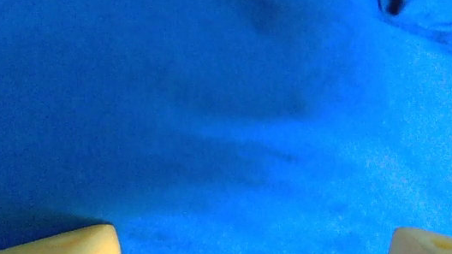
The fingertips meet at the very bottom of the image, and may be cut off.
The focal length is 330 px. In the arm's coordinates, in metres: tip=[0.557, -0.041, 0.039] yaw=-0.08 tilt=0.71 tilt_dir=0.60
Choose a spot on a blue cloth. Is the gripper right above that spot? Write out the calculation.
Blue cloth: pixel (260, 93)
Spot straight below the gripper: (219, 222)
Error right in the picture ≈ 0.017 m
Error up in the picture ≈ 0.042 m
Picture right, in the arm's axes = (cos(yaw), sin(yaw)) = (cos(-0.08), sin(-0.08)) = (0.997, -0.080)
Picture up, in the arm's axes = (-sin(yaw), cos(yaw)) = (0.080, 0.997)
Move = error right * picture right + error up * picture up = 0.017 * (0.997, -0.080) + 0.042 * (0.080, 0.997) = (0.020, 0.041) m
New position = tip + move = (0.557, -0.041) + (0.020, 0.041) = (0.577, 0.000) m
Length of the move = sqrt(0.020^2 + 0.041^2) = 0.046 m
Lined up (within 0.02 m)? 0.046 >= 0.02, so no
